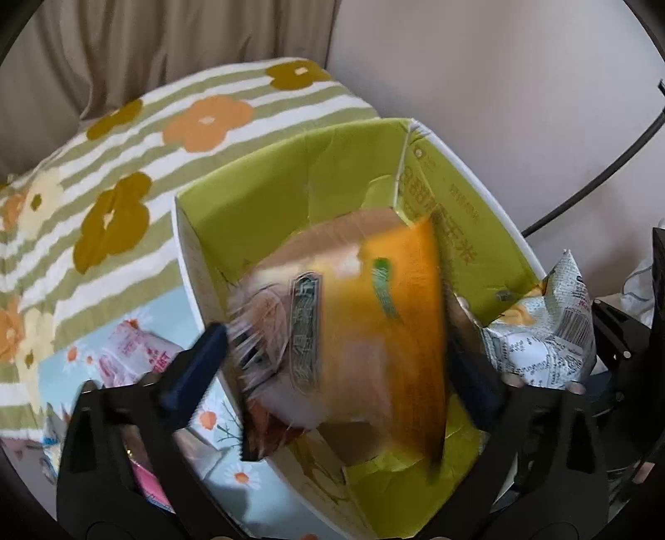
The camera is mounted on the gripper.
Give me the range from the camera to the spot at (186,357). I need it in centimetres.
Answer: roughly 8.0 cm
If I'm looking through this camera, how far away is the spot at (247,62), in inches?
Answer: roughly 36.9 in
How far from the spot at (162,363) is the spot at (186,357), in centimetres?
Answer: roughly 17.7 cm
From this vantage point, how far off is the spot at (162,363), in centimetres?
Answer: roughly 19.7 cm
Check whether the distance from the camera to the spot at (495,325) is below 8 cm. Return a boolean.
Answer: false
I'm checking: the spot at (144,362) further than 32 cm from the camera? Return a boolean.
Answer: false
